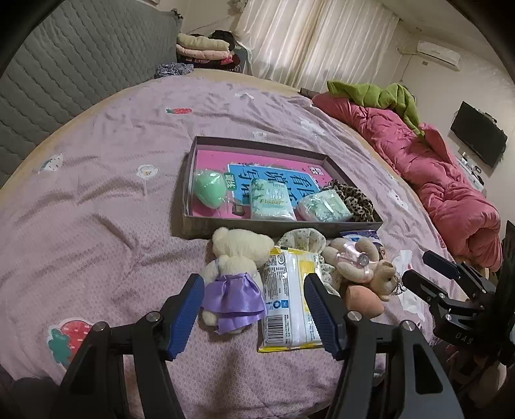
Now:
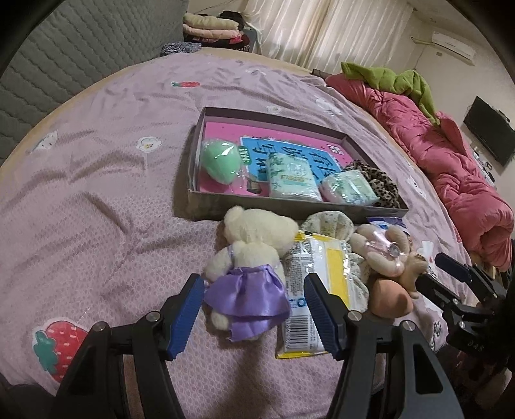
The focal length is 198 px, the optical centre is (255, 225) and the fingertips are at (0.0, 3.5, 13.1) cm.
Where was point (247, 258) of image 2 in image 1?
[230, 269]
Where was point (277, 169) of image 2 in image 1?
[257, 194]
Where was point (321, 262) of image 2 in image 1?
[294, 271]
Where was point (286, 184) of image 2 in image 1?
[264, 207]
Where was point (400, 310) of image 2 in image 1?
[371, 311]
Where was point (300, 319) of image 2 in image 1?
[276, 318]
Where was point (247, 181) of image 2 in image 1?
[232, 205]
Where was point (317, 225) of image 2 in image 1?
[292, 241]
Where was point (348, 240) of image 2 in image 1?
[321, 253]
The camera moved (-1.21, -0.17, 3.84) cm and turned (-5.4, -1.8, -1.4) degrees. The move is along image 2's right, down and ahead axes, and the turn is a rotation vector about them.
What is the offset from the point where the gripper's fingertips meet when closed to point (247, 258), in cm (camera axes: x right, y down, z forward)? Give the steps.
Match in image 1: (230, 269)
Lens distortion: too large to triangulate
Depth by eye ≈ 13.9 cm
Right of the camera = (x - centre x) · depth / focal length = (247 - 255) · 13.9 / 198 = -0.6 cm
Down from the camera = (y - centre y) · depth / focal length = (258 - 225) · 13.9 / 198 = 2.3 cm
From the fingertips = (right, down, depth) - fingertips = (-0.6, 2.3, 13.9) - (0.0, 3.5, 13.1) = (-0.6, -1.2, 0.8) cm
Is that point where the fingertips would close? maybe
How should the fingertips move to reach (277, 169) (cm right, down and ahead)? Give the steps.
Match in image 1: (257, 194)
Lens distortion: too large to triangulate
Depth by eye ≈ 21.2 cm
Right of the camera ≈ 2.4 cm
Down from the camera ≈ -6.2 cm
From the fingertips = (right, down, depth) - fingertips = (2.4, -6.2, 21.2) - (0.0, 3.5, 13.1) = (2.4, -9.7, 8.1) cm
Is that point where the fingertips would close? no
